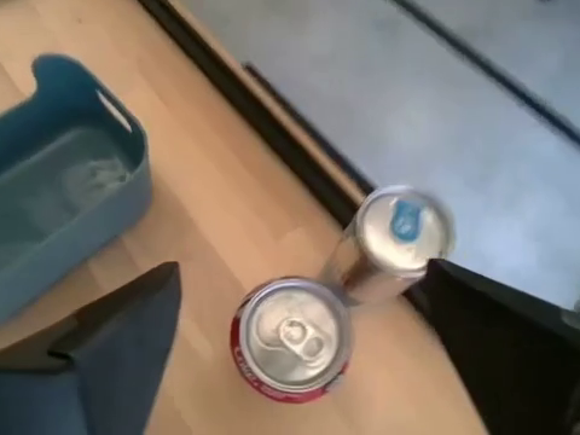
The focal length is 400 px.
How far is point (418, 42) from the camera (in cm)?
152.4
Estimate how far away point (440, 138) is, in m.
1.37
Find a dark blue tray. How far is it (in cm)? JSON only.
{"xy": [17, 201], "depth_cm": 34.7}
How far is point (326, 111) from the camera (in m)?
1.40
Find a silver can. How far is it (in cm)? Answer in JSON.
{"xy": [290, 328], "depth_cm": 19.4}
